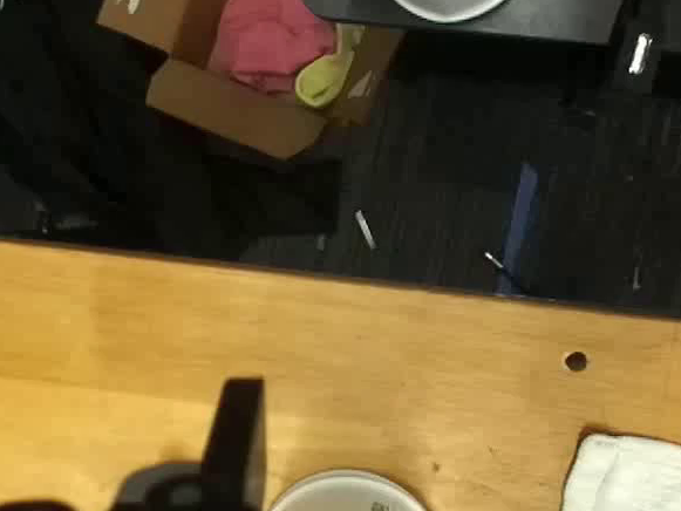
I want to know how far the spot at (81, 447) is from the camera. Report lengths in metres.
The spot at (81, 447) appears at a camera distance of 0.429m.
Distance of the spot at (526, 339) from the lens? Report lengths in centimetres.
Looking through the camera, the spot at (526, 339) is about 39.3cm away.
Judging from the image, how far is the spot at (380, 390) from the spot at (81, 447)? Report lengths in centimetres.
In the real scene, the spot at (380, 390) and the spot at (81, 447) are separated by 15.5cm, point to point.
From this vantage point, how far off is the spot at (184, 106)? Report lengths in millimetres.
In this image, the depth of the spot at (184, 106) is roughly 1094mm.
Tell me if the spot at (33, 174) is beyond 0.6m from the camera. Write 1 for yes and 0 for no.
1
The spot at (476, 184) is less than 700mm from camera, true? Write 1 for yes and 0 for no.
0
